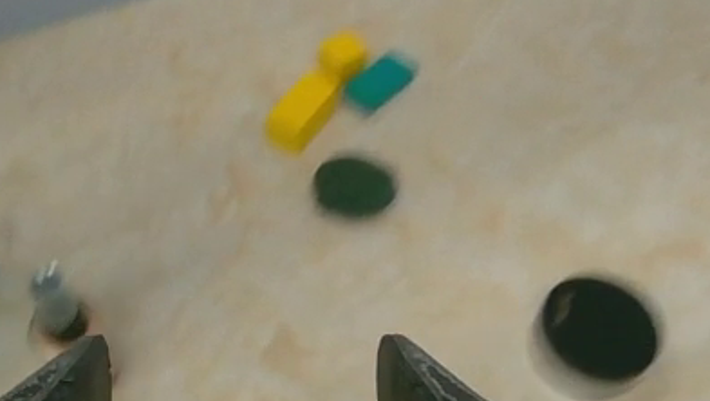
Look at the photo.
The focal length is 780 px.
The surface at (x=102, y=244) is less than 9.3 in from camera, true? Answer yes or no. no
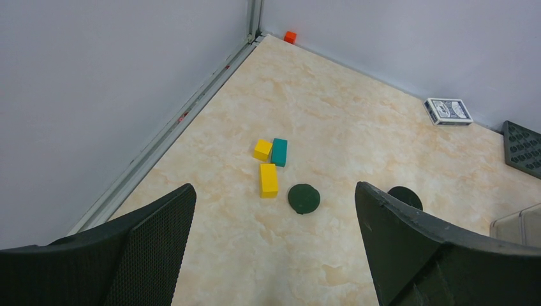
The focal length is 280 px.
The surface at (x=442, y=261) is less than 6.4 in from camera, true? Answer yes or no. yes
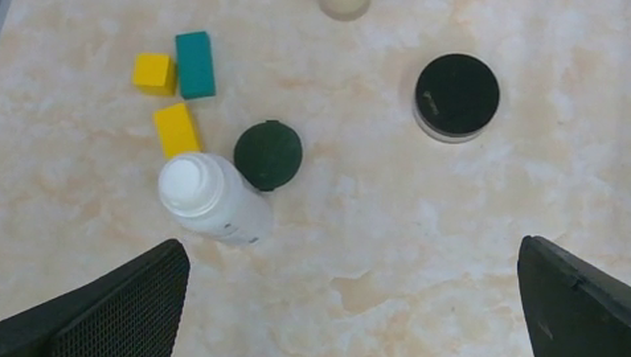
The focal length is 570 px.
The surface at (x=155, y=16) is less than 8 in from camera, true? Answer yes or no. no
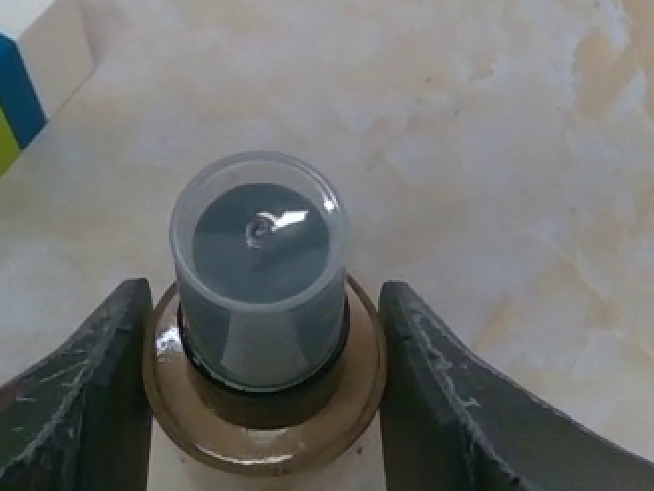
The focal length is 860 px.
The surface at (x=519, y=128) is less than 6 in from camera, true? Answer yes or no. no
